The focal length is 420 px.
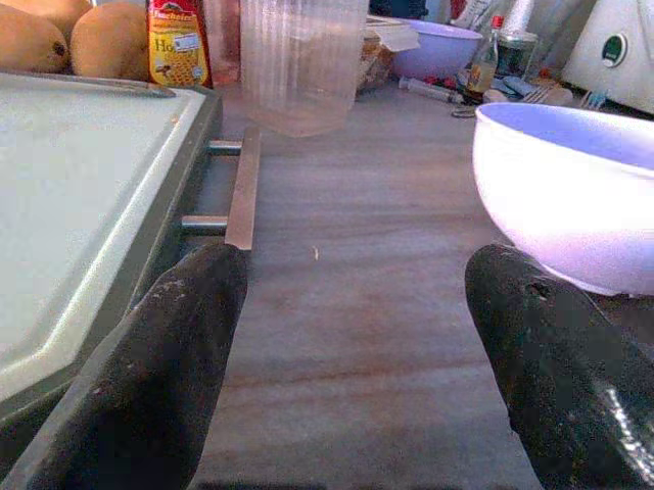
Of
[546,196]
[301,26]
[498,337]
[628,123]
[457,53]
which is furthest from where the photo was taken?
[457,53]

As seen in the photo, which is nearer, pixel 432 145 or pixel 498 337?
pixel 498 337

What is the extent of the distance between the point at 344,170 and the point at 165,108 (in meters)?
0.12

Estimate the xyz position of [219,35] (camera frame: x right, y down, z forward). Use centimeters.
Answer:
(-10.2, -19.0, 37.1)

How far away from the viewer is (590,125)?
234 millimetres

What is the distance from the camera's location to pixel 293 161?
27.5 centimetres

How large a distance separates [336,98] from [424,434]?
0.865 feet

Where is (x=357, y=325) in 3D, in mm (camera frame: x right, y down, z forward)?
(9, 30, 156)

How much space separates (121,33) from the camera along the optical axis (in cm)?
33.0

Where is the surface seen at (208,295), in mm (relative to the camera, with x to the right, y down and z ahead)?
(-23, 9, 76)

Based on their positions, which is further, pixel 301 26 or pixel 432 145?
pixel 432 145

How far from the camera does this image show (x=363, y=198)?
0.796 ft

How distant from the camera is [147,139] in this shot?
0.23m

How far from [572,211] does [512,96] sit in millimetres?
427

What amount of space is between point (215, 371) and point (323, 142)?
254 millimetres

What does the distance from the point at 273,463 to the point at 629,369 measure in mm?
87

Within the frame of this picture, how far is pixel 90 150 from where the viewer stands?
20.5 centimetres

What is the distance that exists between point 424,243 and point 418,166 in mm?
102

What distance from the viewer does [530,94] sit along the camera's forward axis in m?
0.51

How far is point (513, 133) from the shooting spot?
0.17 meters

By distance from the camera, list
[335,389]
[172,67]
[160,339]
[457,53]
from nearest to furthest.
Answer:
[160,339]
[335,389]
[172,67]
[457,53]

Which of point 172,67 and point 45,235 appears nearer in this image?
point 45,235

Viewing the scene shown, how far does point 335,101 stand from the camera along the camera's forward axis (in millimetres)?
323
